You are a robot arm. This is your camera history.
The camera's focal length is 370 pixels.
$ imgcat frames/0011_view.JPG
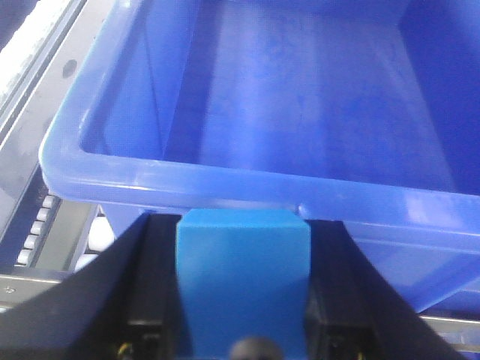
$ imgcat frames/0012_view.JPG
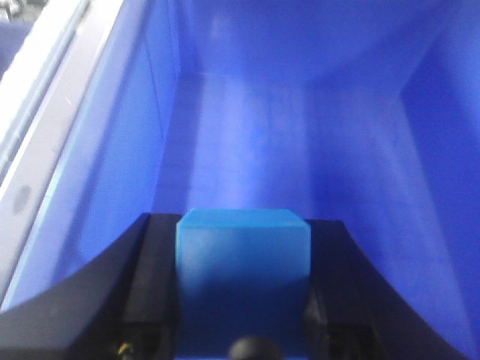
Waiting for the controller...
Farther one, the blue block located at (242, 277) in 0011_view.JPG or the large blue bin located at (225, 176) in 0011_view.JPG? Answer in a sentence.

Of the blue block located at (242, 277) in 0011_view.JPG and the large blue bin located at (225, 176) in 0011_view.JPG, the one sitting further away is the large blue bin.

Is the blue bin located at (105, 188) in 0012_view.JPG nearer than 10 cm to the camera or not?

No.

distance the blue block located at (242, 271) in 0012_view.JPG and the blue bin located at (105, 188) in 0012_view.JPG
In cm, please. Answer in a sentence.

distance from the blue block located at (242, 271) in 0012_view.JPG to the blue bin located at (105, 188) in 0012_view.JPG is roughly 17.8 cm

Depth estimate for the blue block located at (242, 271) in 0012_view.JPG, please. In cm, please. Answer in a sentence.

The camera sees the blue block located at (242, 271) in 0012_view.JPG at a depth of 9.2 cm.

